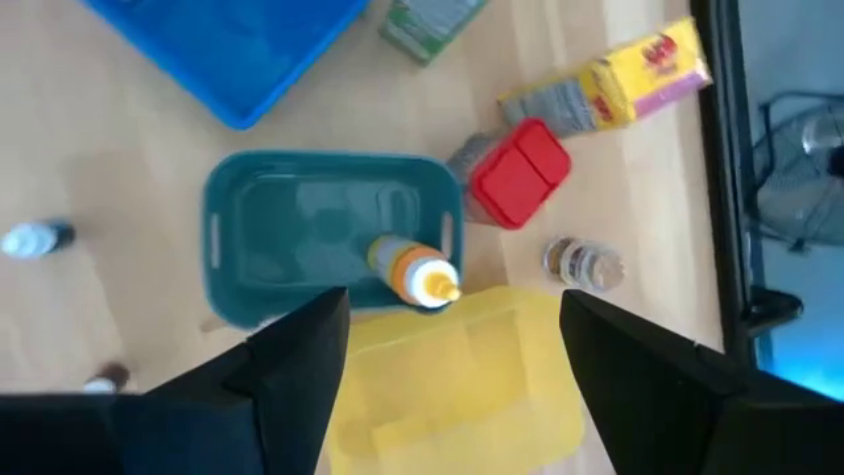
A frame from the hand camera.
In the photo, the yellow nozzle appears, relative to the teal bin seen at [300, 206], more to the right.
Toward the teal bin seen at [300, 206], the yellow nozzle must move in the image in this vertical direction: up.
Measured against the teal bin seen at [300, 206], the yellow tray seen at [458, 404] falls to the right in the image.
The vertical direction in the picture that takes the yellow tray seen at [458, 404] to the teal bin seen at [300, 206] is up.
the depth move for the yellow nozzle to reach the yellow tray seen at [458, 404], relative to the camera, is farther
